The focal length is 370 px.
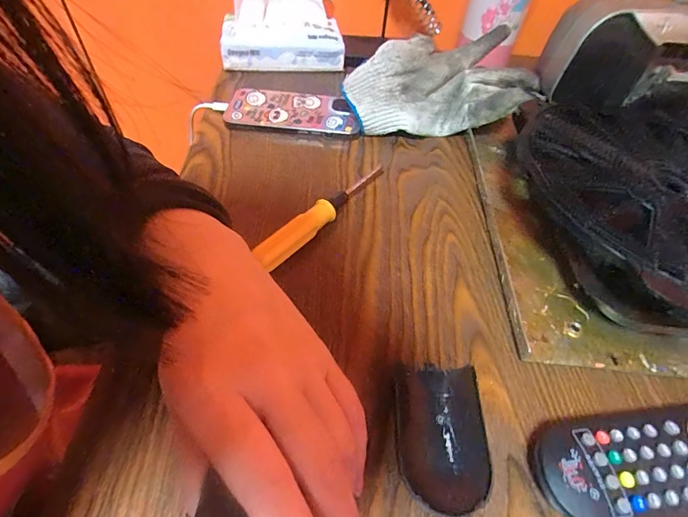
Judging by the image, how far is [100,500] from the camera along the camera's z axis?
0.188 metres

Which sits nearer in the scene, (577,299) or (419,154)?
(577,299)

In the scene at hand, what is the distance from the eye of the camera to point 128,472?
19.7 centimetres

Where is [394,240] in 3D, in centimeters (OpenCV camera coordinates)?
(4.2, -1.5, 30.9)

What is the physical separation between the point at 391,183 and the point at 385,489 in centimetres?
24.9

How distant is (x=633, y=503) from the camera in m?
0.177

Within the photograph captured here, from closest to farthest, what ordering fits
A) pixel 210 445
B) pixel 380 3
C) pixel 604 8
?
pixel 210 445, pixel 604 8, pixel 380 3

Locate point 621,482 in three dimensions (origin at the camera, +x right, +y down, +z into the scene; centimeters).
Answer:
(13.6, 10.9, 18.2)

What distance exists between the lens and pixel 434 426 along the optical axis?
0.216m

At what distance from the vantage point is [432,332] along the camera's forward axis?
0.838 feet

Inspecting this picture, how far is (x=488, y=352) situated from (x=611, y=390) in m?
0.076

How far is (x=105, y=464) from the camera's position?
0.198m

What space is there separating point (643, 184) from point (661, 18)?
168 millimetres

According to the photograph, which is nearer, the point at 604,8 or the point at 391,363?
the point at 391,363

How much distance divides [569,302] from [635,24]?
265 millimetres

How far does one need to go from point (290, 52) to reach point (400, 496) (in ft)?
1.558

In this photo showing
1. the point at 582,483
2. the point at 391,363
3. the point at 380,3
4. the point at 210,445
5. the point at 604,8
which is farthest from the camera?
the point at 380,3

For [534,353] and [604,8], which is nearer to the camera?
[534,353]

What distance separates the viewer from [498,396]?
23.0 centimetres

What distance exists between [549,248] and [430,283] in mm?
97

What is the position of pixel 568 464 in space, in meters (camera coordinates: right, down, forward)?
(0.112, 0.103, 0.186)

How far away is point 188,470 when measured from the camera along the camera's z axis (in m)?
0.199

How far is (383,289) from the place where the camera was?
27.7 centimetres
